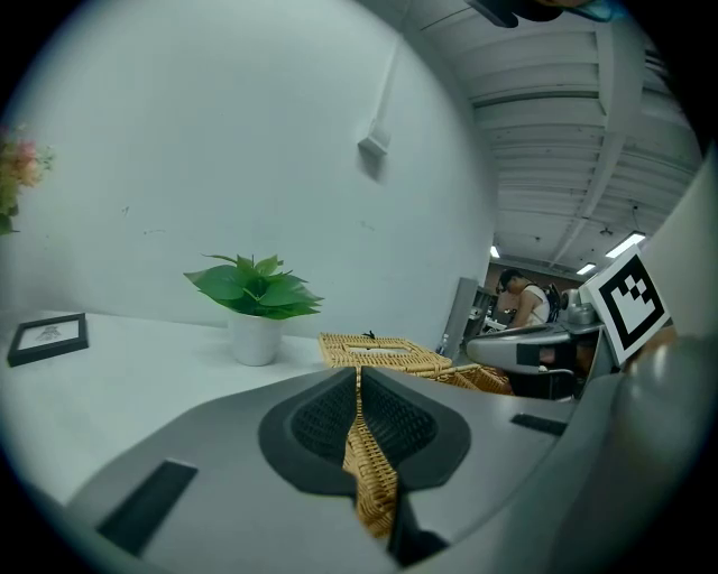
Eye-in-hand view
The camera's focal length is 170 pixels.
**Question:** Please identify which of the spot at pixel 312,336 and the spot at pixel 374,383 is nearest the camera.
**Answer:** The spot at pixel 374,383.

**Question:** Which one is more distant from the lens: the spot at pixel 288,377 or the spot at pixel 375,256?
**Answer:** The spot at pixel 375,256.

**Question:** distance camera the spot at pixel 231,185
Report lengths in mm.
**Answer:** 273 millimetres.

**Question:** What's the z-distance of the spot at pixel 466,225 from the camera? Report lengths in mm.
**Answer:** 1018 millimetres.

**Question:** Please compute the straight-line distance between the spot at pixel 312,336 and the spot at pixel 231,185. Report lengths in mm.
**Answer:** 430 millimetres.

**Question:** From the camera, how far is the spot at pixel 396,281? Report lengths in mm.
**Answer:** 659 millimetres.

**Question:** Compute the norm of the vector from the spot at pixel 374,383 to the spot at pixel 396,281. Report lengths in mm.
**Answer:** 591 millimetres.

